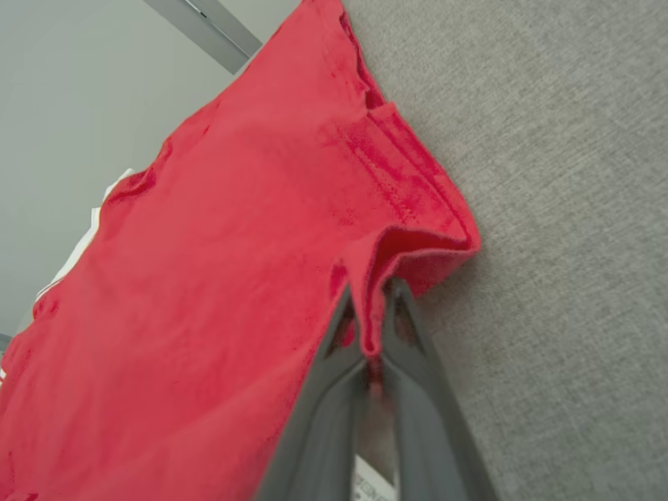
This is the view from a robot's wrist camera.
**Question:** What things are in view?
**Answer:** Red cloth, gripper jaws, grey textured surface, bits of white edging

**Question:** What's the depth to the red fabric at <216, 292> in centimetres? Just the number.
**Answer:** 21.3

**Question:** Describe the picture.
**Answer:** A gripper's dark jaws pinch the edge of a red cloth that is spread out beside a grey textured surface.

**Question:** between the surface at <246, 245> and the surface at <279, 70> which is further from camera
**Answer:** surface at <279, 70>

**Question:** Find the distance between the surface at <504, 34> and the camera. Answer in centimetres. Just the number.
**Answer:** 16.4

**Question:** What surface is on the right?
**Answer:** It is a grey, woven-looking fabric surface.

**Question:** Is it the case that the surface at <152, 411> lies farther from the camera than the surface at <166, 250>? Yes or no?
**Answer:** No.

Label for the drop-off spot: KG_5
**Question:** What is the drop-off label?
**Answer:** KG_5

